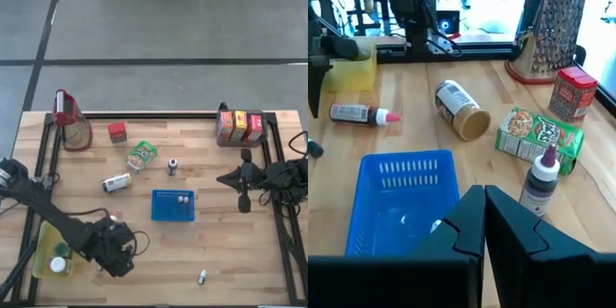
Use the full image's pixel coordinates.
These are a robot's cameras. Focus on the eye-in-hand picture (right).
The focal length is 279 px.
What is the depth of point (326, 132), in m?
0.469
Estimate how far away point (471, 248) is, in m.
0.060
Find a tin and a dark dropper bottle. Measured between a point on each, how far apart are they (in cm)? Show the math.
Tin: at (458, 108), depth ≈ 44.6 cm
Dark dropper bottle: at (541, 185), depth ≈ 30.1 cm
Difference in the image plane ≈ 14.1 cm
Depth difference = 44.6 - 30.1 = 14.5 cm
Straight-line distance = √(difference in the image plane² + depth difference²) = √(14.1² + 14.5²) = 20.2 cm
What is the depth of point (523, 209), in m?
0.082
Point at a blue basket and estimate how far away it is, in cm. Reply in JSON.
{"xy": [405, 201], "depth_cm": 36.9}
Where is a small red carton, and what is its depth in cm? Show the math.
Location: (572, 94)
Opposite edges: (553, 88), (592, 100)
Span in the image = √((592 - 553)² + (100 - 88)²) = 41 px
Actual span ≈ 7.3 cm
Depth = focal length · actual span / span in the image = 279 · 7.3 / 41 = 49.7 cm
